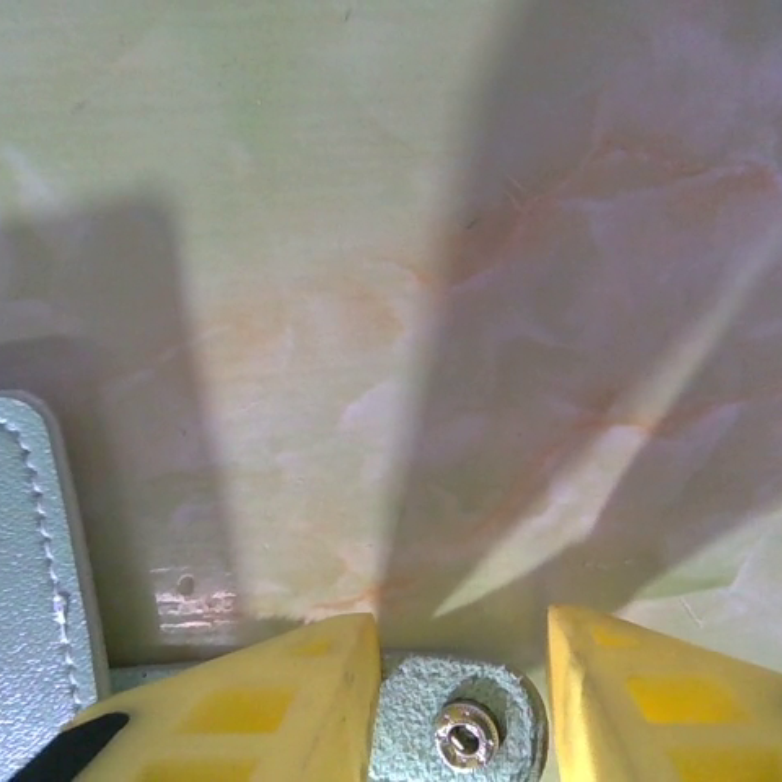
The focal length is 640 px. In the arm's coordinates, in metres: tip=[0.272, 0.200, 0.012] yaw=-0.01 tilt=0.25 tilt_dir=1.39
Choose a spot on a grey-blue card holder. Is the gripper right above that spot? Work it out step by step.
Grey-blue card holder: pixel (15, 663)
Spot straight below the gripper: (460, 629)
Gap right in the image ≈ -0.058 m
Gap up in the image ≈ 0.004 m
Image right, in the arm's axes = (cos(yaw), sin(yaw)) = (cos(-0.01), sin(-0.01)) = (1.000, -0.010)
Image up, in the arm's axes = (-sin(yaw), cos(yaw)) = (0.010, 1.000)
Move = gap right × image right + gap up × image up = -0.058 × (1.000, -0.010) + 0.004 × (0.010, 1.000) = (-0.058, 0.005) m
New position = tip + move = (0.272, 0.200) + (-0.058, 0.005) = (0.214, 0.205) m
Length of the move = √((-0.058)² + 0.005²) = 0.058 m
Lined up (within 0.02 m)? 0.058 ≥ 0.02, so no
